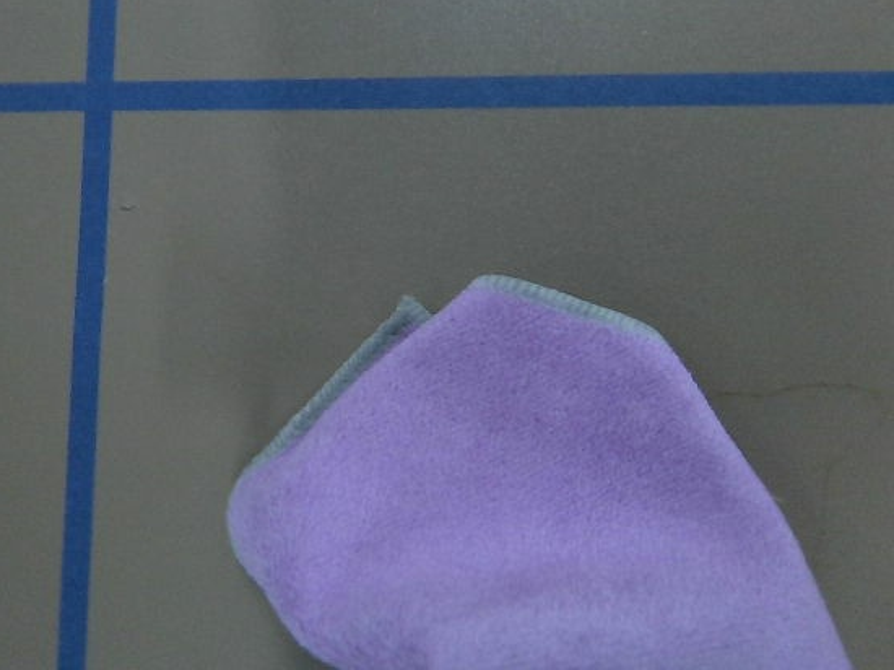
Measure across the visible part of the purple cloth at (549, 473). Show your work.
True span: about 14.6 cm
Endpoints: (244, 473), (751, 473)
Span in the image = 751 - 244 = 507 px
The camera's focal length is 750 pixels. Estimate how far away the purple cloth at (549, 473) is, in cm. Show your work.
Depth = focal length * true span / span in the image = 750 * 14.6 / 507 = 21.6 cm
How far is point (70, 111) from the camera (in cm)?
26.1
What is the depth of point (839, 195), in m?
0.227
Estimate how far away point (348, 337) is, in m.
0.244
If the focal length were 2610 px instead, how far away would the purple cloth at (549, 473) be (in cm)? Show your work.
Depth = focal length * true span / span in the image = 2610 * 14.6 / 507 = 75.2 cm
